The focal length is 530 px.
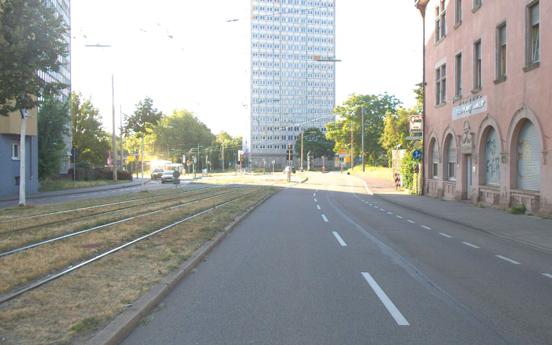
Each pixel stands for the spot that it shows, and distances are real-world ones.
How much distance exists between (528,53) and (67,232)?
16.1 m

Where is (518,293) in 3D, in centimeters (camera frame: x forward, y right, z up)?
(710, 327, -155)

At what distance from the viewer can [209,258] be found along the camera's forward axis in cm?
975

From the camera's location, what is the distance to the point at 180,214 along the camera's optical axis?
1715cm

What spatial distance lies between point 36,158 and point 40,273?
1337 inches

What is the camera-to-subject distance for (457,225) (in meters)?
16.9

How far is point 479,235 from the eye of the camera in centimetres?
1416

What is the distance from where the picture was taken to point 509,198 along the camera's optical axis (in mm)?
20244

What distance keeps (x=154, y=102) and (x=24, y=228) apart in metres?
22.9

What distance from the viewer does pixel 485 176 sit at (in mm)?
23661

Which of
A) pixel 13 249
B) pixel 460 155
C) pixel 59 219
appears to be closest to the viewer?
pixel 13 249

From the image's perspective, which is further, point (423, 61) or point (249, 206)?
point (423, 61)

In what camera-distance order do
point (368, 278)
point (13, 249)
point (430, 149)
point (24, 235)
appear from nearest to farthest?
1. point (368, 278)
2. point (13, 249)
3. point (24, 235)
4. point (430, 149)

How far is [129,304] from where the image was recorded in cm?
579

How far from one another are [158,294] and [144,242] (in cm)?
427

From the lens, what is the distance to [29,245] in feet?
31.8

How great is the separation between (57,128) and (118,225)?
3167 centimetres

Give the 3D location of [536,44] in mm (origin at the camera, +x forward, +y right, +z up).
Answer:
(18600, 9235, 4326)

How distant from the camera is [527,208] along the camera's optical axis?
1872 cm

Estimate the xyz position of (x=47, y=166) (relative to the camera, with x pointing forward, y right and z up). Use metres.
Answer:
(40.53, -17.09, 0.40)

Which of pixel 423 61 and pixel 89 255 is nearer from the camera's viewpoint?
pixel 89 255

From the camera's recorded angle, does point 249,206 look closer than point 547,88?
No

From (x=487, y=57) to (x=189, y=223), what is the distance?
15.4m
